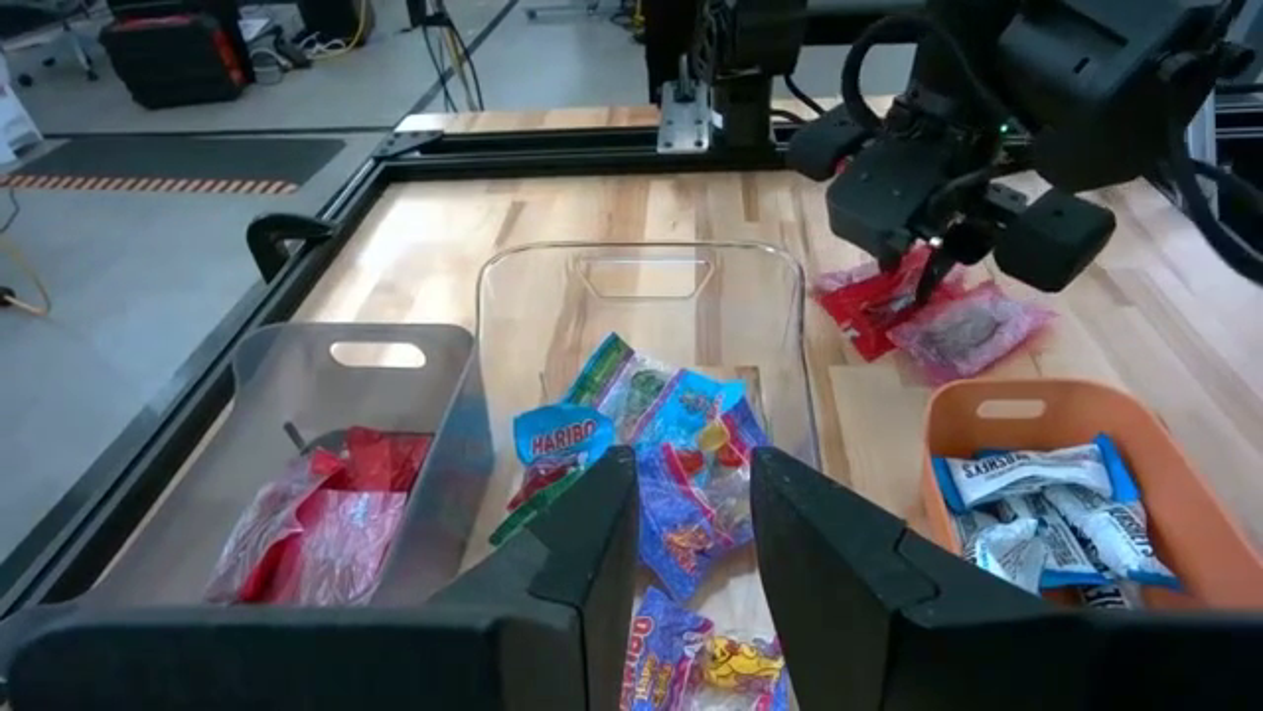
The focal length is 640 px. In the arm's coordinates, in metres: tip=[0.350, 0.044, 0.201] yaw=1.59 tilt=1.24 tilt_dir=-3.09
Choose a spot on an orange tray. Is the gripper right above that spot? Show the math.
Orange tray: pixel (989, 413)
Where the gripper would land: below the image
Gap right in the image ≈ 0.160 m
Gap up in the image ≈ 0.167 m
Image right, in the arm's axes = (cos(yaw), sin(yaw)) = (cos(1.59), sin(1.59)) = (-0.019, 1.000)
Image up, in the arm's axes = (-sin(yaw), cos(yaw)) = (-1.000, -0.019)
Move = gap right × image right + gap up × image up = 0.160 × (-0.019, 1.000) + 0.167 × (-1.000, -0.019) = (-0.170, 0.157) m
Target = tip + move = (0.350, 0.044) + (-0.170, 0.157) = (0.180, 0.201) m
Length of the move = √((-0.170)² + 0.157²) = 0.231 m
Lined up (within 0.02 m)? 0.231 ≥ 0.02, so no
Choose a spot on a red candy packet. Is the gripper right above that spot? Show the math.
Red candy packet: pixel (865, 297)
Where the gripper would land: below the image
Gap right in the image ≈ 0.129 m
Gap up in the image ≈ 0.287 m
Image right, in the arm's axes = (cos(yaw), sin(yaw)) = (cos(1.59), sin(1.59)) = (-0.019, 1.000)
Image up, in the arm's axes = (-sin(yaw), cos(yaw)) = (-1.000, -0.019)
Move = gap right × image right + gap up × image up = 0.129 × (-0.019, 1.000) + 0.287 × (-1.000, -0.019) = (-0.289, 0.124) m
Target = tip + move = (0.350, 0.044) + (-0.289, 0.124) = (0.061, 0.168) m
Length of the move = √((-0.289)² + 0.124²) = 0.314 m
Lined up (within 0.02 m)? 0.314 ≥ 0.02, so no
